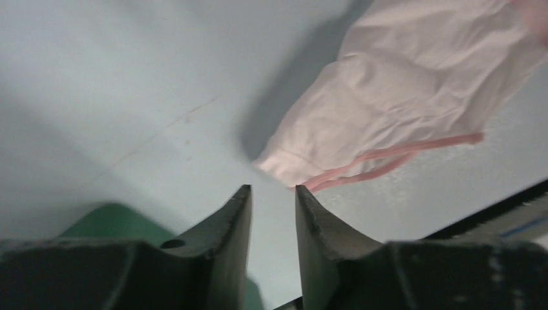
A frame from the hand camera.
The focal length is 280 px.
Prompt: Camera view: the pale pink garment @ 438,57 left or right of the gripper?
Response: right

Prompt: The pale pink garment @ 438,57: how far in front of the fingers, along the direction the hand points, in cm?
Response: approximately 12 cm

